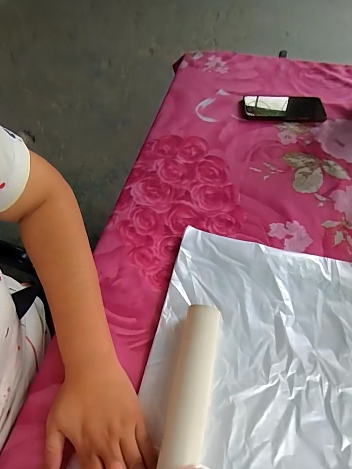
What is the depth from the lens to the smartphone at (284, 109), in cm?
62.0
